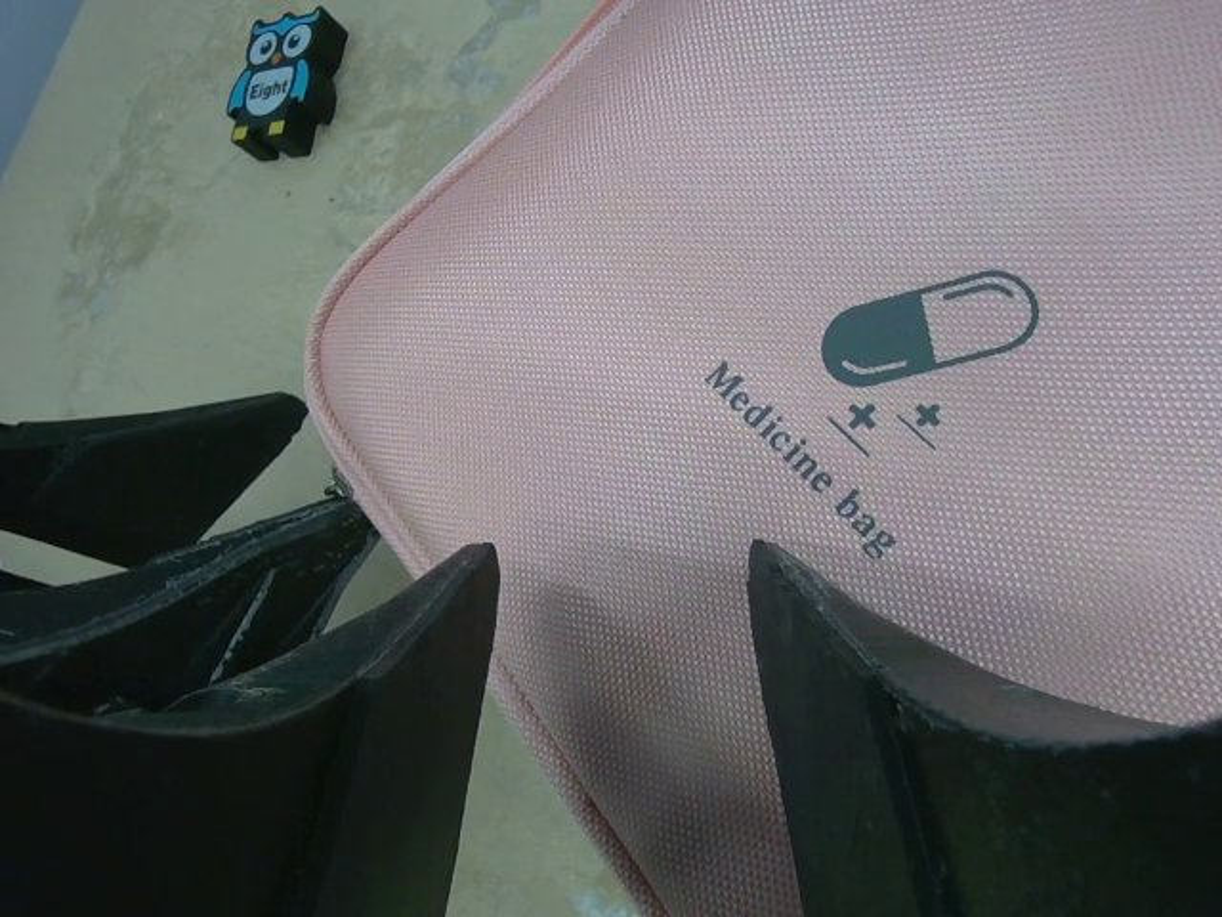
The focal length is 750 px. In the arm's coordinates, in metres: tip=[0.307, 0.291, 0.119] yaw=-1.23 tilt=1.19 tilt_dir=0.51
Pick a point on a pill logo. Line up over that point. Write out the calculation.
Pill logo: pixel (978, 316)
Where the gripper would land: (632, 565)
Gap right in the image ≈ 0.071 m
Gap up in the image ≈ 0.042 m
Image right, in the arm's axes = (cos(yaw), sin(yaw)) = (cos(-1.23), sin(-1.23)) = (0.334, -0.942)
Image up, in the arm's axes = (-sin(yaw), cos(yaw)) = (0.942, 0.334)
Move = gap right × image right + gap up × image up = 0.071 × (0.334, -0.942) + 0.042 × (0.942, 0.334) = (0.063, -0.053) m
New position = tip + move = (0.307, 0.291) + (0.063, -0.053) = (0.370, 0.238) m
Distance to move = √(0.063² + (-0.053)²) = 0.082 m
Lined up before moving (within 0.02 m)? 0.082 ≥ 0.02, so no
